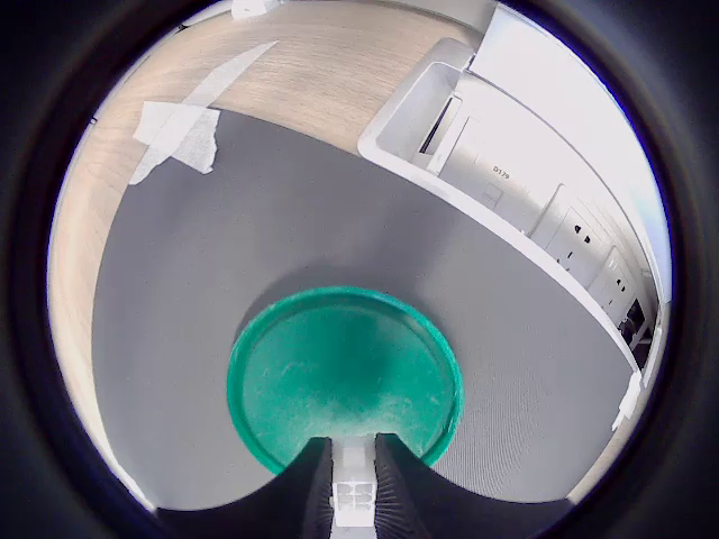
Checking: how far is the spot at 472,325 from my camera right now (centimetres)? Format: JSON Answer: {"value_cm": 10.6}
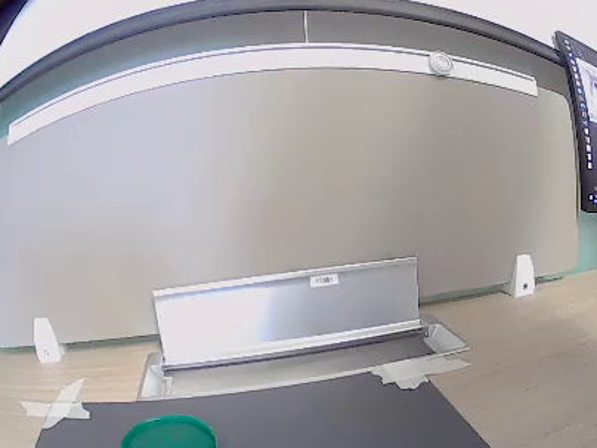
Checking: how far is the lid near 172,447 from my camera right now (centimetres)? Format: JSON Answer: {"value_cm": 27.3}
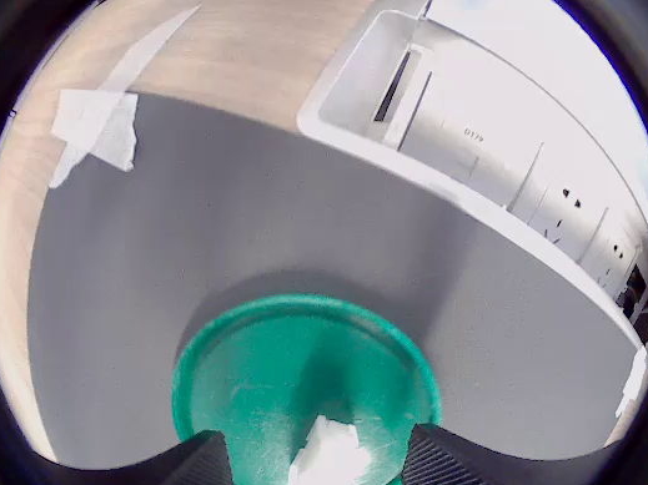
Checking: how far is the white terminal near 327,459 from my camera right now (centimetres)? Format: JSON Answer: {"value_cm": 8.9}
